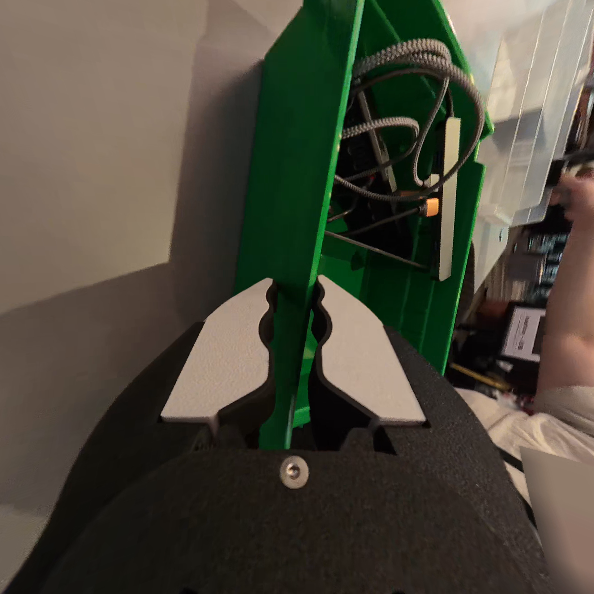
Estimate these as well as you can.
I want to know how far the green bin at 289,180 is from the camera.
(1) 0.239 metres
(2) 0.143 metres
2
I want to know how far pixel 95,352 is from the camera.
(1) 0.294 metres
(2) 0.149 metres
2
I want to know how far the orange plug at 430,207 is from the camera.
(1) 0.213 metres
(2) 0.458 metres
1
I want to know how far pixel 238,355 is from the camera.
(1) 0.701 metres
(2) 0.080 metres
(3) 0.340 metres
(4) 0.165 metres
2
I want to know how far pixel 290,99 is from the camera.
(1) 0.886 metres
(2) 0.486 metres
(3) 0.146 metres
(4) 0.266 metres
3
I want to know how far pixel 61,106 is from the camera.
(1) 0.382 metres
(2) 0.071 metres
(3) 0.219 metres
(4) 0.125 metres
4
